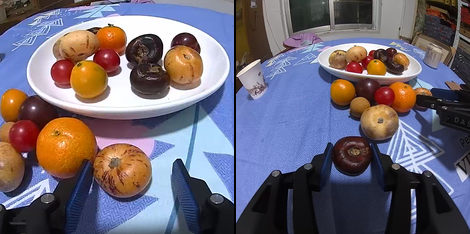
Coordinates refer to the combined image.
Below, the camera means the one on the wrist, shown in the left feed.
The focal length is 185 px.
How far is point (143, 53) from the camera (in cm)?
21.2
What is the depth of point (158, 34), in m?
0.292
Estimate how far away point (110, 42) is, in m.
0.233
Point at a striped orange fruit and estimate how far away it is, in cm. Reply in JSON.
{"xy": [122, 169], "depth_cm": 11.2}
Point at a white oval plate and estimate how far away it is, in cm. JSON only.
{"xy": [210, 89], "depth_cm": 15.1}
